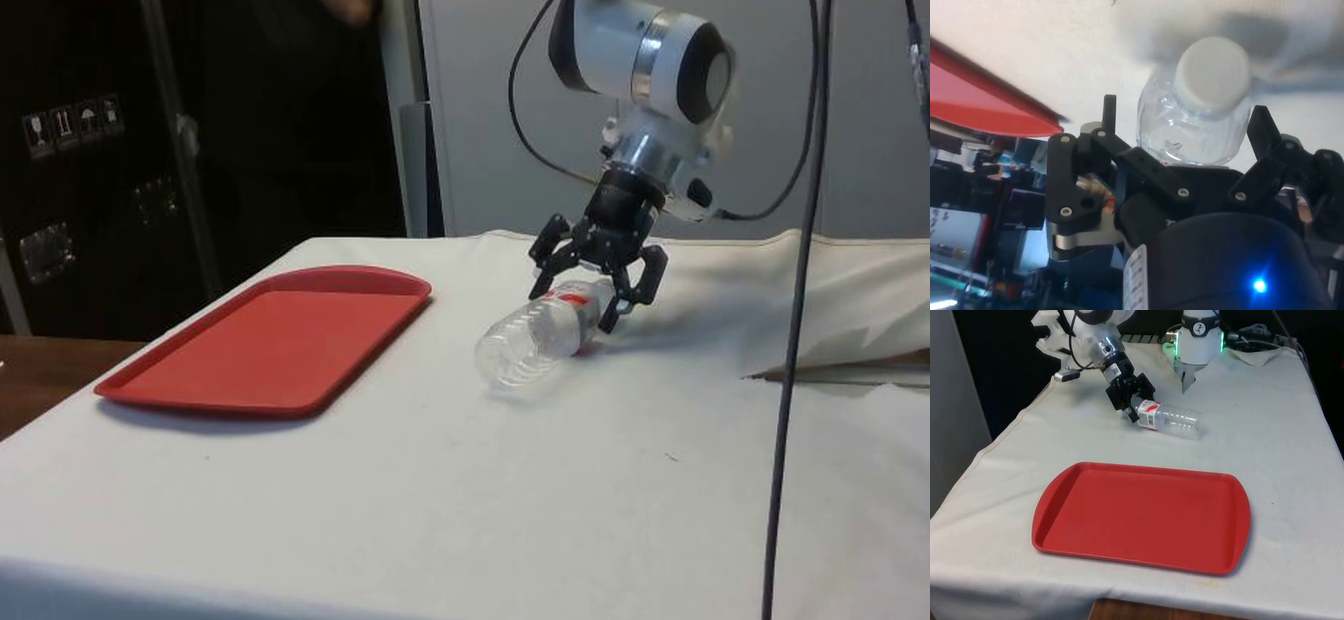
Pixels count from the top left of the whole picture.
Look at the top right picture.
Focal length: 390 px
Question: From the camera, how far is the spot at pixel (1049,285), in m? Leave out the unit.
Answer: 4.62

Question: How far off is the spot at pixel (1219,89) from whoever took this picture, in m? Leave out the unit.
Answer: 0.16

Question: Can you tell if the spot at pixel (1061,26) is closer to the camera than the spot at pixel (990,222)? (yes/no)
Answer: yes

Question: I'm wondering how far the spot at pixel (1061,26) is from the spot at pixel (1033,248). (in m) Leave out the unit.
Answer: 4.87

